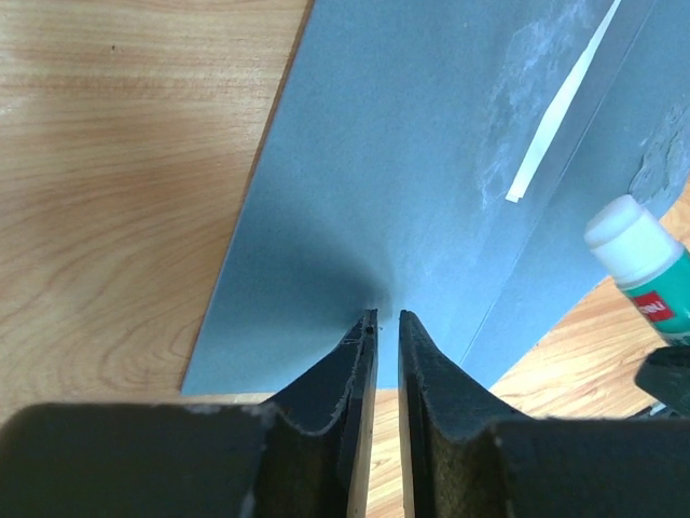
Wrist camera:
1. What's the camera's distance to the spot at pixel <559, 85>?
[A] 60.2 centimetres
[B] 29.1 centimetres
[C] 6.8 centimetres
[D] 14.0 centimetres
D
2. What's the camera's distance to the spot at pixel <651, 249>?
[A] 5.3 centimetres
[B] 10.8 centimetres
B
3. What's the camera's distance to the spot at pixel <607, 26>?
[A] 13.8 centimetres
[B] 4.1 centimetres
[C] 25.3 centimetres
[D] 7.5 centimetres
A
4. What's the camera's distance to the spot at pixel <618, 446>?
[A] 3.1 centimetres
[B] 4.7 centimetres
[C] 2.0 centimetres
A
5. What's the camera's distance to the spot at pixel <54, 398>?
[A] 4.8 centimetres
[B] 11.6 centimetres
[C] 3.1 centimetres
[D] 7.5 centimetres
B
6. What's the camera's distance to the spot at pixel <211, 281>?
[A] 12.0 centimetres
[B] 6.0 centimetres
A
